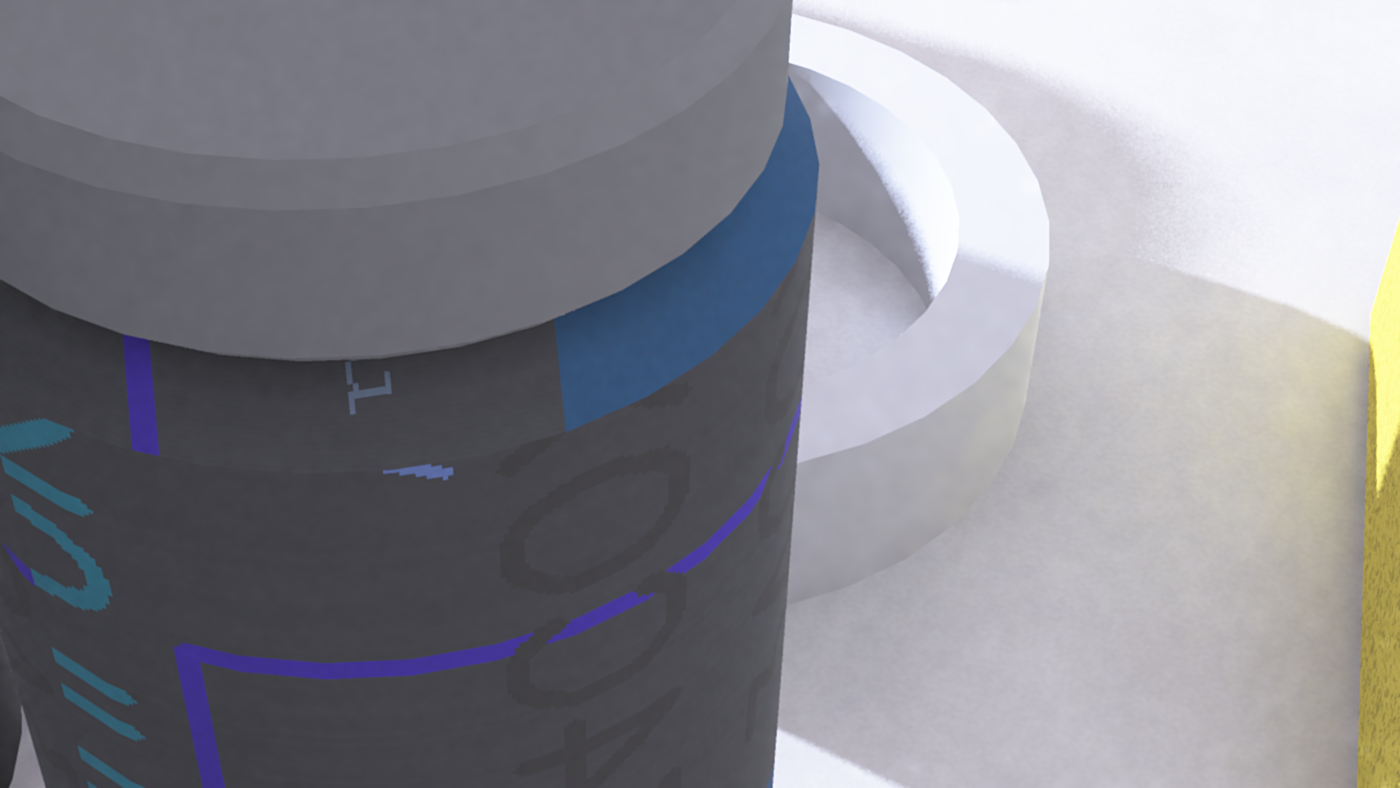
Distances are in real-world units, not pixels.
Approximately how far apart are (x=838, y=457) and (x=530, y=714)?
10.4 cm

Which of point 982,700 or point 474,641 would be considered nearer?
point 474,641

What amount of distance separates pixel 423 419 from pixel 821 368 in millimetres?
168

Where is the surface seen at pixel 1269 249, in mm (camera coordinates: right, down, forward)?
(83, -21, 319)

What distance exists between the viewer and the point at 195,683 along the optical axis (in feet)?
0.49

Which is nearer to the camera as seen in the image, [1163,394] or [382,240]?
[382,240]

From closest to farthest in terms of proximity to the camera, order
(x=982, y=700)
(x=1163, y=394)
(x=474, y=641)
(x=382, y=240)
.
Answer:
(x=382, y=240), (x=474, y=641), (x=982, y=700), (x=1163, y=394)

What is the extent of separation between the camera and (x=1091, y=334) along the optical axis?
0.30 m

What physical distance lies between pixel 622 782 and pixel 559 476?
35mm

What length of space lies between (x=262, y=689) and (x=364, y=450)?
0.076 feet

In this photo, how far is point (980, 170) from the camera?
29.1 cm

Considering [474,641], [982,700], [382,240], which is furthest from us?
[982,700]

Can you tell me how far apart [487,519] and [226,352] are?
20mm

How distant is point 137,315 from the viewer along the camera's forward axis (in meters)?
0.13

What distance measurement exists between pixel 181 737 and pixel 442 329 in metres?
0.04

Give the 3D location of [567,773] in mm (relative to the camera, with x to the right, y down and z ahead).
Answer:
(-10, 27, 158)

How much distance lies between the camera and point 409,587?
140 mm

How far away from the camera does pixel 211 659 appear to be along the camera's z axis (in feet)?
0.48

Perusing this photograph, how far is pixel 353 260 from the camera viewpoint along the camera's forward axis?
12.5 centimetres

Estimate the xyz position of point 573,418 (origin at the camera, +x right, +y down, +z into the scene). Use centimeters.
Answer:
(-0.8, 0.2, 13.6)

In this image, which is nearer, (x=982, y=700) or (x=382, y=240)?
(x=382, y=240)

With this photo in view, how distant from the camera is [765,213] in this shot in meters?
0.15

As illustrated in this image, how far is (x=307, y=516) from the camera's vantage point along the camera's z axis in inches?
5.32
